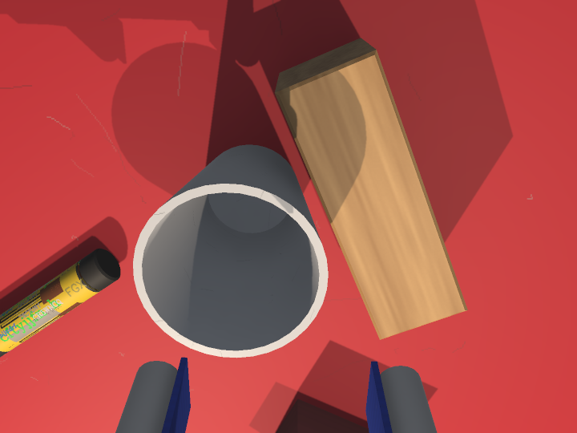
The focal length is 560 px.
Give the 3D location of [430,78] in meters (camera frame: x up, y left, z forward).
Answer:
(0.061, -0.063, 0.249)

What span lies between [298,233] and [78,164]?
0.368 ft

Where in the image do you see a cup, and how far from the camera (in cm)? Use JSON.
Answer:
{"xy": [233, 257], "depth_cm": 25.3}

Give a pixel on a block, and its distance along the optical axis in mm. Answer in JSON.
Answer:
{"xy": [370, 187], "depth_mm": 210}

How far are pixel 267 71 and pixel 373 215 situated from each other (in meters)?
0.084

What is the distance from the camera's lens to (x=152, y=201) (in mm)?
273

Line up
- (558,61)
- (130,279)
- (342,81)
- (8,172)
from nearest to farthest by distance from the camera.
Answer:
(342,81)
(558,61)
(8,172)
(130,279)

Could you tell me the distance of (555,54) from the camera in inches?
9.61

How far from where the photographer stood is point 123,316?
0.975 feet

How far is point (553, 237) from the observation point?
10.87 inches

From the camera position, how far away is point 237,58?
0.811ft

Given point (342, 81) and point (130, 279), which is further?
point (130, 279)

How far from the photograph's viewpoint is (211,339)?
0.204 meters

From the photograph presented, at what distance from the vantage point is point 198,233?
0.247 meters

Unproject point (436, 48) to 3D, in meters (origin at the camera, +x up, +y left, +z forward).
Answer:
(0.073, -0.064, 0.244)

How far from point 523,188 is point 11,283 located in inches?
10.24

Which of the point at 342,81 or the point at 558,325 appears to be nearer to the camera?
the point at 342,81

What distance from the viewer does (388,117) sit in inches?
7.89

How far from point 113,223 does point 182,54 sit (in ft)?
0.294

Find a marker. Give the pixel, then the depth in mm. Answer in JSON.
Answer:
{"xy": [57, 297], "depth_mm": 273}
